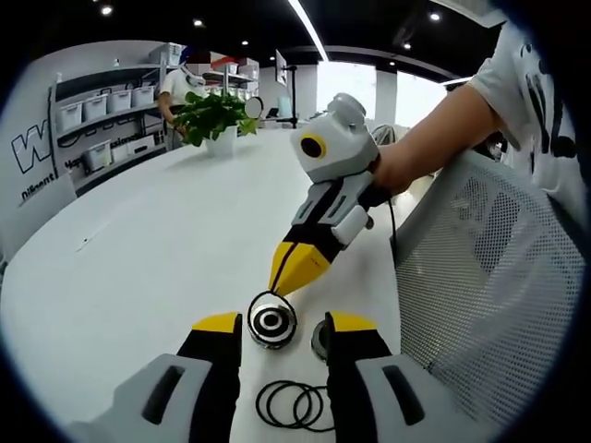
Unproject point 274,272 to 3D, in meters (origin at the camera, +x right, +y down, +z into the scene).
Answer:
(-0.015, 0.041, 0.163)

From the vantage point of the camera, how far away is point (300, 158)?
200 mm

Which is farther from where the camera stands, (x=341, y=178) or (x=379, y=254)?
(x=379, y=254)

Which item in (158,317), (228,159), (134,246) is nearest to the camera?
(158,317)

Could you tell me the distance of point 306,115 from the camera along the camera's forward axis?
4.805 m

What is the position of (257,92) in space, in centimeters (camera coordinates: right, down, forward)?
(-79.8, -301.3, 369.2)

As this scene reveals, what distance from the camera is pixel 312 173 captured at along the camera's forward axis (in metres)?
0.210

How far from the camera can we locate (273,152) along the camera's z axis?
2.512ft

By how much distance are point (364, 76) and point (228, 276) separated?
5771 mm

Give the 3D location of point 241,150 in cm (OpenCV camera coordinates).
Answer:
(-23.1, -33.7, 83.1)

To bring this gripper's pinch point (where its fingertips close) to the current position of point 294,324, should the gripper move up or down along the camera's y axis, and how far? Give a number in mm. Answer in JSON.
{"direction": "down", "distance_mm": 29}

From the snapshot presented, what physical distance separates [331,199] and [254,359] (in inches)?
6.80

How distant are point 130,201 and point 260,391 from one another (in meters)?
0.580

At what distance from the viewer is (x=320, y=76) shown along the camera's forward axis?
4.173 meters

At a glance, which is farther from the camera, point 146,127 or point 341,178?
point 146,127

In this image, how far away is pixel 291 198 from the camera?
1.317 feet

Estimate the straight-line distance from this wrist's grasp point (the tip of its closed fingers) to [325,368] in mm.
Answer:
73

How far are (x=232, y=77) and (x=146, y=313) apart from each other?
4257mm

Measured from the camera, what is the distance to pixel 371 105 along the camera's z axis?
418.6 centimetres

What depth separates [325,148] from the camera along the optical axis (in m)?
0.173

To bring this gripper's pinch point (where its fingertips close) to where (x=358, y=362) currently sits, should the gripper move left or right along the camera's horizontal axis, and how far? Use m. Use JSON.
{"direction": "right", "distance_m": 0.021}

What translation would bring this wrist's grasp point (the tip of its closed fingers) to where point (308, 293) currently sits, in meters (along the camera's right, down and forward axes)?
(0.015, 0.017, 0.091)

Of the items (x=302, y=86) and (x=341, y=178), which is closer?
(x=341, y=178)

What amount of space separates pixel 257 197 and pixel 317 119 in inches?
10.36

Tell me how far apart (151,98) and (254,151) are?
6.417 ft

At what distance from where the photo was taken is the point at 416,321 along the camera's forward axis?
17.4cm

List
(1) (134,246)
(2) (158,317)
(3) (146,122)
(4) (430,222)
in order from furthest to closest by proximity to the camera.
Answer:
(3) (146,122), (1) (134,246), (4) (430,222), (2) (158,317)
